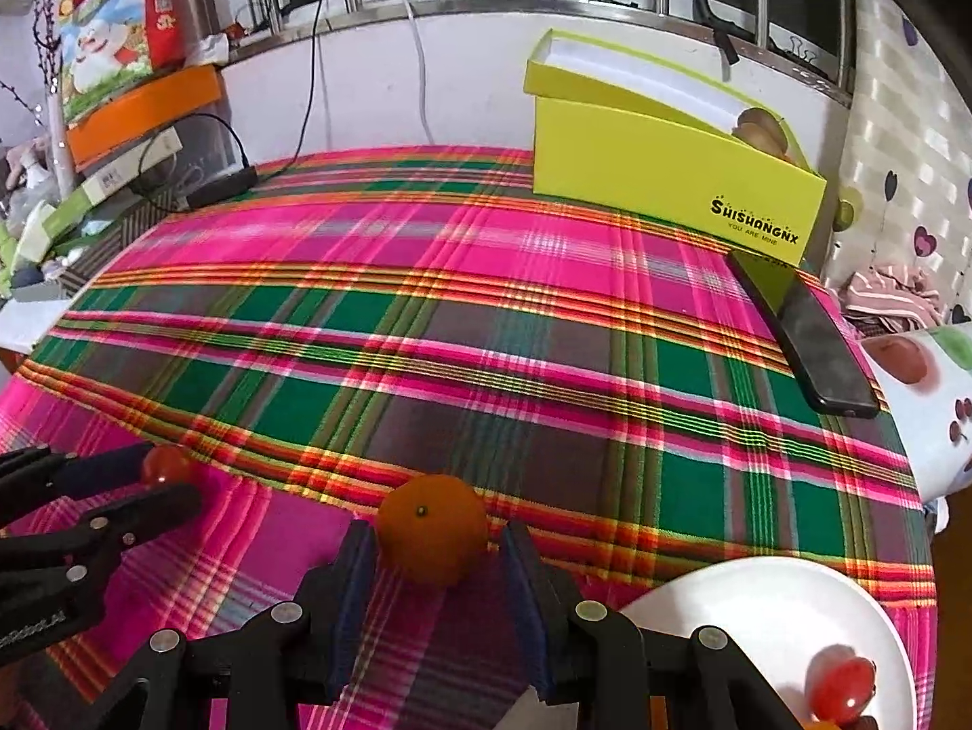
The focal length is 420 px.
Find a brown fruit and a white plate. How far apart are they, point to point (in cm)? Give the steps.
Brown fruit: at (430, 524), depth: about 11.7 cm
White plate: at (773, 598), depth: about 9.5 cm
Gap across the image: about 11.8 cm
Depth gap = 11.7 - 9.5 = 2.2 cm
Total distance = sqrt(gap across the image^2 + depth gap^2) = sqrt(11.8^2 + 2.2^2) = 12.0 cm
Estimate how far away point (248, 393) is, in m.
0.202
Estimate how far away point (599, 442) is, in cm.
16.5
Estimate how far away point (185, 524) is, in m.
0.158
